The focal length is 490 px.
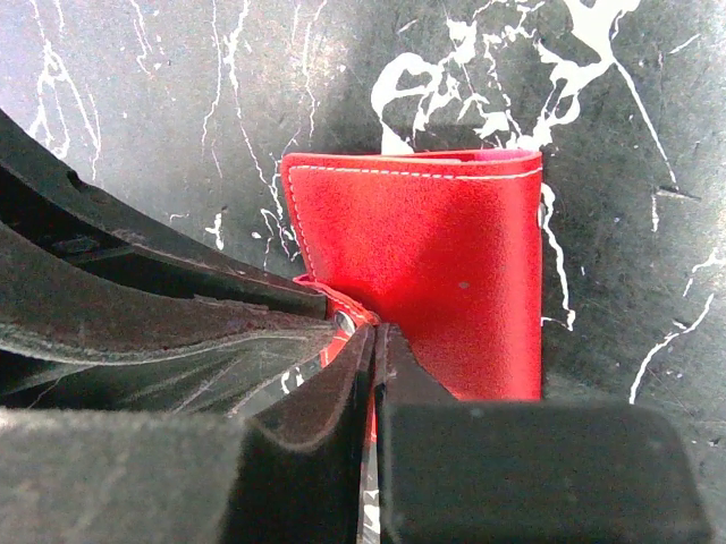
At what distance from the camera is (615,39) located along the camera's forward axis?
0.10 metres

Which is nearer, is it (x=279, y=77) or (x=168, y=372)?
(x=168, y=372)

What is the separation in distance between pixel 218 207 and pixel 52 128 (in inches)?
3.51

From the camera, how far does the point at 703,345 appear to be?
4.86 inches

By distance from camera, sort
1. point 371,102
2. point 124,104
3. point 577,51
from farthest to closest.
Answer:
point 124,104 → point 371,102 → point 577,51

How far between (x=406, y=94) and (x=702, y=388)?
116 millimetres

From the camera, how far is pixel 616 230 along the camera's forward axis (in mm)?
122

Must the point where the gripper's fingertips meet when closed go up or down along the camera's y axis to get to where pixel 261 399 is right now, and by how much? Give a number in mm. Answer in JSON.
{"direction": "down", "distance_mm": 41}

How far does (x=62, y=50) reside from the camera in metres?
0.19

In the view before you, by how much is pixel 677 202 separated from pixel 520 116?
0.143 ft

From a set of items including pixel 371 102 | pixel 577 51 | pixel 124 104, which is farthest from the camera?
pixel 124 104

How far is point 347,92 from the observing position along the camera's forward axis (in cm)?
14.2

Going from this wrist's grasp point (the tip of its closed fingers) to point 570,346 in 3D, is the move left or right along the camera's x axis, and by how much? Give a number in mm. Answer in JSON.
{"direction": "right", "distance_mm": 58}

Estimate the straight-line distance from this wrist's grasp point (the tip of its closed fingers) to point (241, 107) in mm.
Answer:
86

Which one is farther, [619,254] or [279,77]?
[279,77]

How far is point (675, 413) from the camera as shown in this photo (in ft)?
0.45

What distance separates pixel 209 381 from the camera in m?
0.13

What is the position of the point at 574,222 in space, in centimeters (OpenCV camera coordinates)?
(5.6, -1.3, 12.7)

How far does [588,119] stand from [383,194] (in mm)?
53

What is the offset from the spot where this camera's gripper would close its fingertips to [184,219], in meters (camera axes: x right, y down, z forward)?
(-0.075, -0.040, 0.054)

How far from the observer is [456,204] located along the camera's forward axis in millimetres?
121

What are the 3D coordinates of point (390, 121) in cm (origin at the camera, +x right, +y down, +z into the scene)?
(0.8, -4.3, 14.0)

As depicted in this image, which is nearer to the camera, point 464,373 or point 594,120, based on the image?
point 594,120

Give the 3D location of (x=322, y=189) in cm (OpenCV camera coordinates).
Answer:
(-1.1, -2.3, 14.2)

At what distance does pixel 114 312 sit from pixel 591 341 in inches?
4.81

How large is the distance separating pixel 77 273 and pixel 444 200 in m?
0.08

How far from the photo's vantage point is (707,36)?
0.315 ft
